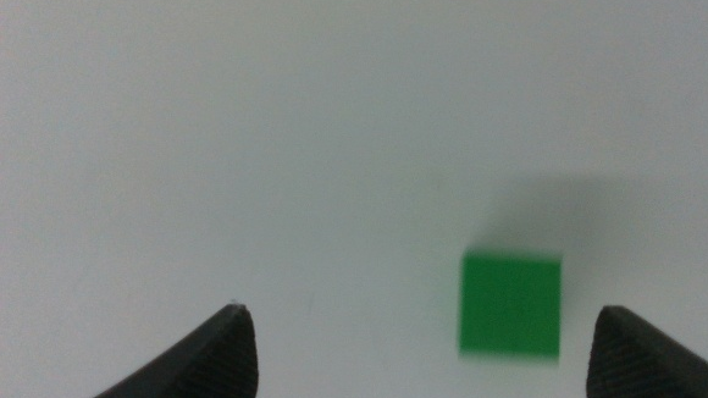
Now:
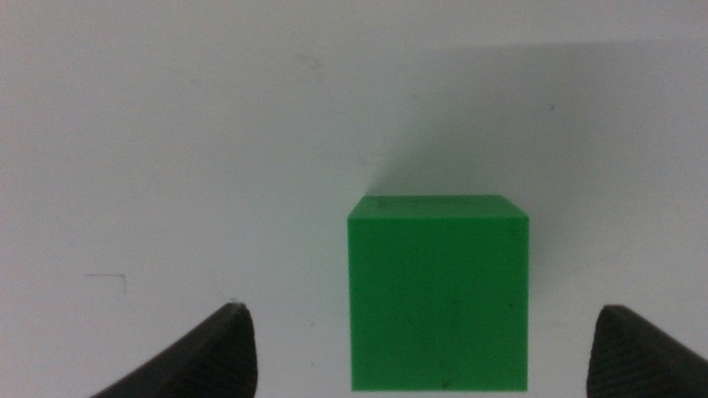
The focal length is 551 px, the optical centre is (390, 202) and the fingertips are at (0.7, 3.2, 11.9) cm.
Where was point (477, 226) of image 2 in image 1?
[532, 266]
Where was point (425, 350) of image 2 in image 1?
[502, 334]
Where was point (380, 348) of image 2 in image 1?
[476, 331]
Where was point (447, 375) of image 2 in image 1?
[513, 349]
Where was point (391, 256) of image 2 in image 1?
[484, 281]
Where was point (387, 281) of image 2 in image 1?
[482, 294]
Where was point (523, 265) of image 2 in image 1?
[556, 290]
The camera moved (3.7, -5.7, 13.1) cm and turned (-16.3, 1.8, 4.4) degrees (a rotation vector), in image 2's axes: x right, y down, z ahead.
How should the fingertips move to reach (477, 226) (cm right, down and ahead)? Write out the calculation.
Same point in image 1: (532, 266)
Lens distortion: small
Corrected for the turn = (532, 266) rotated by (16.3, -1.8, -4.4) degrees = (513, 98)
Shift in y = 98 - 226 = -128 px
Pixels from centre = 98 - 202 = -104 px
Depth = (focal length × move down - pixels from centre × move ahead) / shift = (551 × (-5.7) - (-104) × 13.1) / (-128) = (-3140.7 - (-1362.4)) / (-128) = -1778.3 / (-128) = 13.9 cm
Right of the camera = (x - centre x) × depth / focal length = (477 - 390) × 13.9 / 551 = 2.2 cm
Down from the camera = (y - centre y) × depth / focal length = (226 - 202) × 13.9 / 551 = 0.6 cm
From the fingertips = (right, down, depth) - fingertips = (2.2, 0.6, 13.9) - (0.7, 3.2, 11.9) = (1.5, -2.6, 2.0) cm
Would closing now pinch that exact spot? no
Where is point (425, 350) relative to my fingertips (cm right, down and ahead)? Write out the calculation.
Same point in image 1: (502, 334)
Lens distortion: small
Corrected for the turn = (502, 334) rotated by (16.3, -1.8, -4.4) degrees = (485, 167)
Shift in y = 167 - 350 = -183 px
Pixels from centre = 167 - 202 = -35 px
Depth = (focal length × move down - pixels from centre × move ahead) / shift = (551 × (-5.7) - (-35) × 13.1) / (-183) = (-3140.7 - (-458.5)) / (-183) = -2682.2 / (-183) = 14.7 cm
Right of the camera = (x - centre x) × depth / focal length = (425 - 390) × 14.7 / 551 = 0.9 cm
Down from the camera = (y - centre y) × depth / focal length = (350 - 202) × 14.7 / 551 = 3.9 cm
From the fingertips = (right, down, depth) - fingertips = (0.9, 3.9, 14.7) - (0.7, 3.2, 11.9) = (0.2, 0.7, 2.8) cm
Would closing now pinch that exact spot? no
